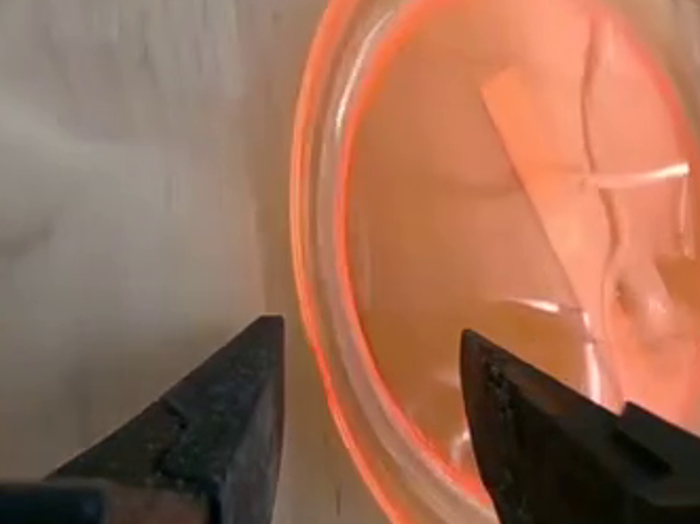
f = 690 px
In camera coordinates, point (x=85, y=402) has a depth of 97 millimeters.
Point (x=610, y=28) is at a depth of 167 millimeters.
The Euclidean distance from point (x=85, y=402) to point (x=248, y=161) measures 46 millimeters.
